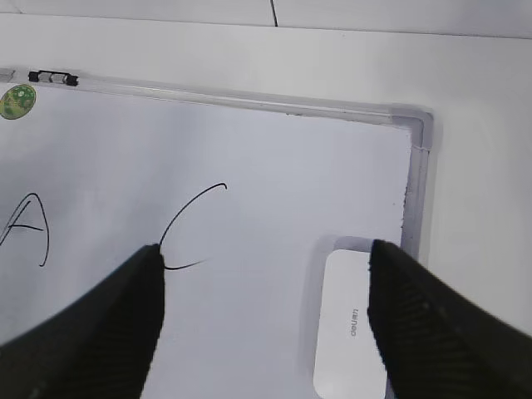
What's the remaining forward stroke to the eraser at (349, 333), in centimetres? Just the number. 19
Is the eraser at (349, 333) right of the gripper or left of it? right
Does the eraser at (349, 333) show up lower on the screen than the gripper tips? yes
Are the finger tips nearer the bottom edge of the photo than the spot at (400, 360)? no
